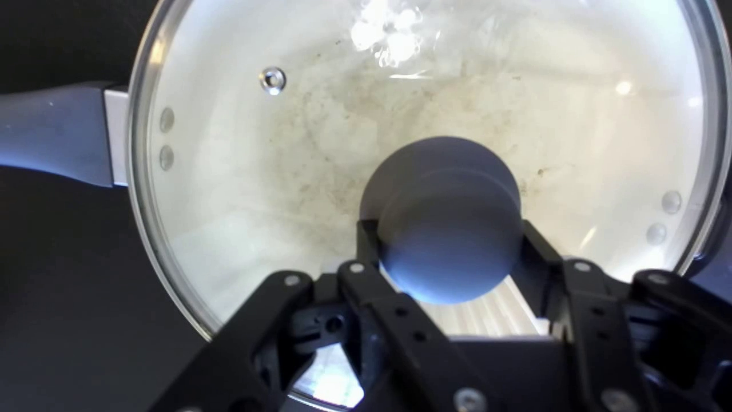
When you look at this picture and think about how far things are from the camera, which would you say is nearer, the dark round knob at (443, 214) or pixel (101, 345)? Format: JSON
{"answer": "dark round knob at (443, 214)"}
Where along the depth axis is pixel (712, 185), counting from the camera? Answer in meters. Format: JSON
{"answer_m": 0.196}
distance camera pixel (636, 276)
Answer in meters. Format: JSON
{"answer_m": 0.121}
How distant is pixel (343, 122) from pixel (101, 345)? Answer in meters. Format: JSON
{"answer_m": 0.237}
Please tell me the depth of pixel (587, 289) as seen from the camera. Answer in meters. Format: JSON
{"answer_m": 0.113}
Find the distance between pixel (538, 79) and the camera. Answer in meters. Format: JSON
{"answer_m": 0.243}
How much distance separates the camera from pixel (674, 121)? Answer in meters. Format: JSON
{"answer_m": 0.210}
